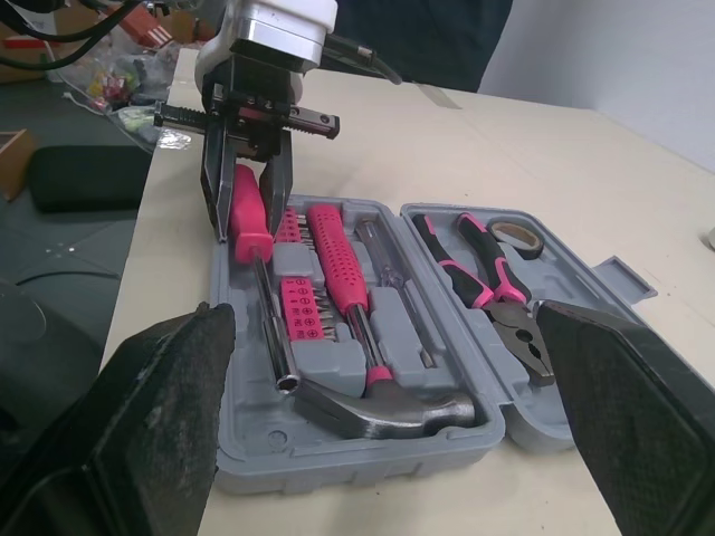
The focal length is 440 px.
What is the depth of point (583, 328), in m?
0.081
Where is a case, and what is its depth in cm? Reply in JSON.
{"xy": [272, 449], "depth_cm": 16.5}
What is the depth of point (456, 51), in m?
0.864
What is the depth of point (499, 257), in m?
0.291
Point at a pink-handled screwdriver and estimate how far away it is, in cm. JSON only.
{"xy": [346, 285], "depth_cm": 23.6}
